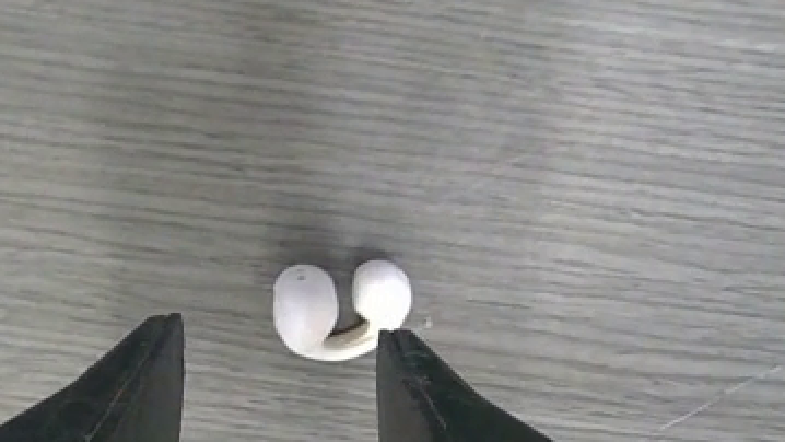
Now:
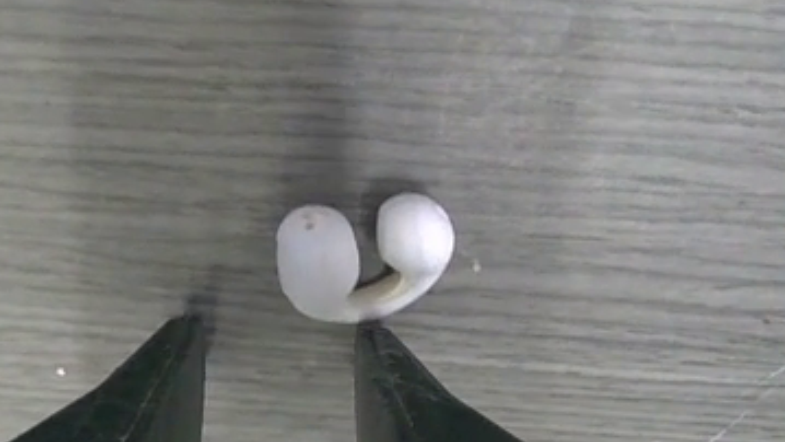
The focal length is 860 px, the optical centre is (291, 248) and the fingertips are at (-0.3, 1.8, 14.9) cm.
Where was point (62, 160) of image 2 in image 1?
[108, 217]
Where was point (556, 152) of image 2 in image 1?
[493, 235]
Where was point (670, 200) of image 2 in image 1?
[579, 279]
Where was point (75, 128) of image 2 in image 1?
[122, 191]
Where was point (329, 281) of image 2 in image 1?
[312, 326]
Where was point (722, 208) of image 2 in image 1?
[620, 289]
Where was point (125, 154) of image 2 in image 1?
[159, 215]
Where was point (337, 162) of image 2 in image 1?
[324, 233]
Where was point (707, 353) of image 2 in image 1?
[609, 406]
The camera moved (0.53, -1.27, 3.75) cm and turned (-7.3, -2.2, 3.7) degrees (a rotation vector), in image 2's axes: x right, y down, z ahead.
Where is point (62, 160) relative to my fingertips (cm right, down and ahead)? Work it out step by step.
Same point in image 1: (108, 217)
Lens distortion: small
Corrected for the turn = (108, 217) rotated by (7.3, 2.2, -3.7) degrees = (135, 118)
Shift in x = 135 - 62 = 73 px
Pixels from centre = 135 - 291 = -156 px
Depth = (focal length · move right - pixels from centre · move ahead) / shift = (860 · 0.53 - (-156) · 3.75) / 73 = (455.8 - (-585)) / 73 = 1040.8 / 73 = 14.3 cm
Right of the camera = (x - centre x) · depth / focal length = (62 - 291) · 14.3 / 860 = -3.8 cm
Down from the camera = (y - centre y) · depth / focal length = (160 - 248) · 14.3 / 860 = -1.5 cm
Offset = (right, down, depth) - fingertips = (-3.8, -1.5, 14.3) - (-0.3, 1.8, 14.9) = (-3.5, -3.3, -0.6) cm
Between the fingers? no
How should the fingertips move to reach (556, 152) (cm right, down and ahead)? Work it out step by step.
Same point in image 1: (493, 235)
Lens distortion: small
Corrected for the turn = (493, 235) rotated by (7.3, 2.2, -3.7) degrees = (526, 110)
Shift in y = 110 - 152 = -42 px
Pixels from centre = 110 - 248 = -138 px
Depth = (focal length · move down - pixels from centre · move ahead) / shift = (860 · (-1.27) - (-138) · 3.75) / (-42) = (-1092.2 - (-517.5)) / (-42) = -574.7 / (-42) = 13.7 cm
Right of the camera = (x - centre x) · depth / focal length = (556 - 291) · 13.7 / 860 = 4.2 cm
Down from the camera = (y - centre y) · depth / focal length = (152 - 248) · 13.7 / 860 = -1.5 cm
Offset = (right, down, depth) - fingertips = (4.2, -1.5, 13.7) - (-0.3, 1.8, 14.9) = (4.5, -3.3, -1.2) cm
Between the fingers? no
